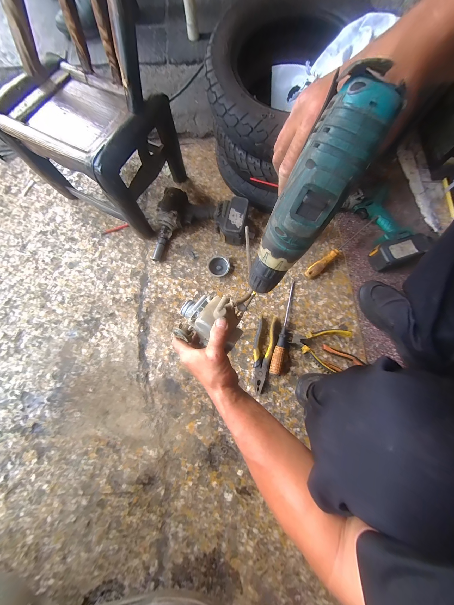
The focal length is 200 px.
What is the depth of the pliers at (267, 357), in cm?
51.7
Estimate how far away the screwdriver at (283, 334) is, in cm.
52.3
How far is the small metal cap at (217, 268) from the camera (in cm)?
57.0
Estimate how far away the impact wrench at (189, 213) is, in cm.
56.5
